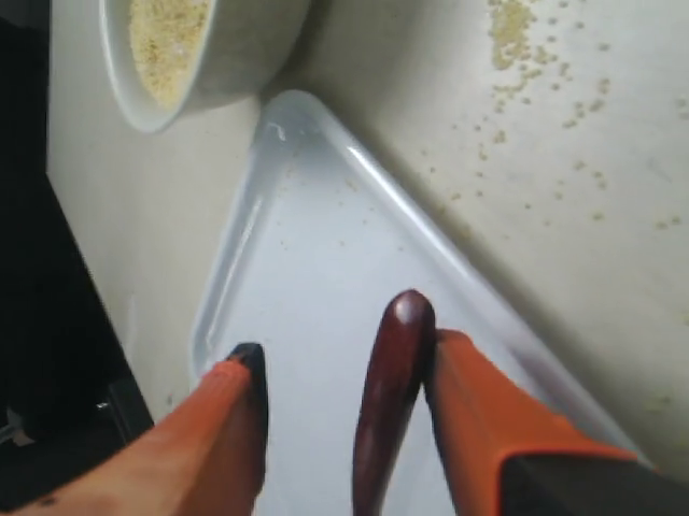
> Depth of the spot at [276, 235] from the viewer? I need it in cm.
approx. 24.0 cm
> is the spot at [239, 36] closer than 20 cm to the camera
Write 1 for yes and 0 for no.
1
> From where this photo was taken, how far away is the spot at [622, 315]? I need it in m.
approx. 0.122 m
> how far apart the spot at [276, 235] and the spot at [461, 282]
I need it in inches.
approx. 4.2 in
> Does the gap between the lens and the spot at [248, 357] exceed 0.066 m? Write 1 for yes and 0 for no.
1
